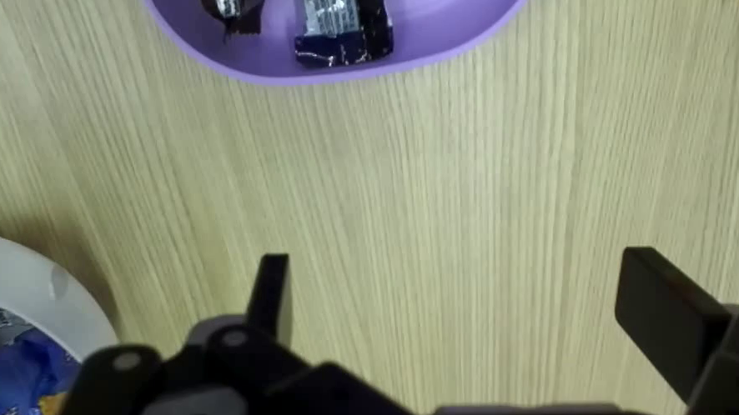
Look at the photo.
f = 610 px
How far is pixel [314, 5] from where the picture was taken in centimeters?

27.7 cm

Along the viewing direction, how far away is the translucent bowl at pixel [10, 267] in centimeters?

28.6 cm

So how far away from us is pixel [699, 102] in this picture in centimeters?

33.9 cm

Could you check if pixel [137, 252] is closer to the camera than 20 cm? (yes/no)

no

